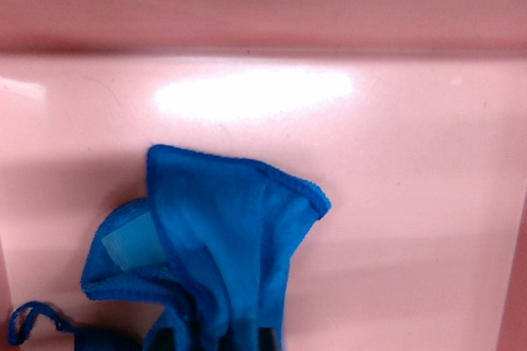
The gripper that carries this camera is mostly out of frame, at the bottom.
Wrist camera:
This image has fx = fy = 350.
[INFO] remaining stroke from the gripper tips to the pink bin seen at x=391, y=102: 35mm.
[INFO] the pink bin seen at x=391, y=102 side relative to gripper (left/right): Right.
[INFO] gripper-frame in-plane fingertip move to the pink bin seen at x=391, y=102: Right: 92mm, up: 119mm.
